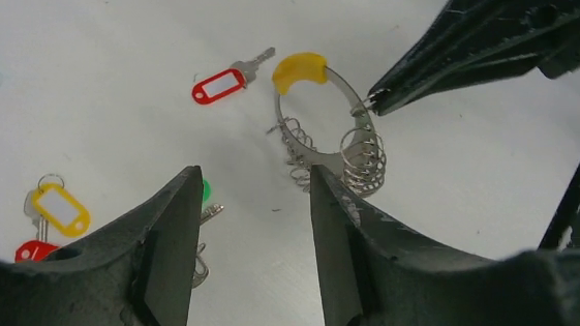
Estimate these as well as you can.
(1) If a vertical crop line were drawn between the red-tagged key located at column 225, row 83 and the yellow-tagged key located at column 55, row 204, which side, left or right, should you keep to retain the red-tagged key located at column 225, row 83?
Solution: Right
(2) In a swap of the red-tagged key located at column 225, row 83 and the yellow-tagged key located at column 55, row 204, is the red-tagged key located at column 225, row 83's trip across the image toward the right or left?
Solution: Left
